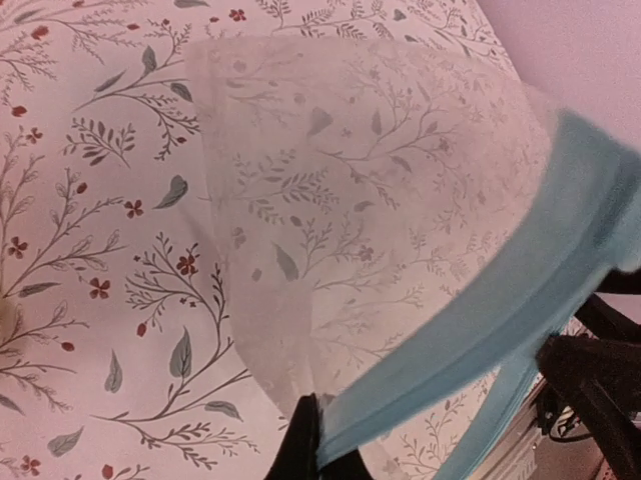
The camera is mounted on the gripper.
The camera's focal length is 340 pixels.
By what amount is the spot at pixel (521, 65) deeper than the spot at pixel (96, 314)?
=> 33.8 cm, approximately.
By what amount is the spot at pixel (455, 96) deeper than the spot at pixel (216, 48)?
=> 12.5 cm, approximately.
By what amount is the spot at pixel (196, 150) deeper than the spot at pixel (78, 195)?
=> 4.1 cm, approximately.
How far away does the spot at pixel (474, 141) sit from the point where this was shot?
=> 35.8 cm from the camera.
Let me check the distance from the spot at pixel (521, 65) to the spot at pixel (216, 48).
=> They're about 56.5 cm apart.
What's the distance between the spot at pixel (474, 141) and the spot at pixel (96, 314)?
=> Around 39.7 cm, point to point.
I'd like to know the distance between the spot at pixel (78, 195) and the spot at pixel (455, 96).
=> Best guess: 39.4 cm.
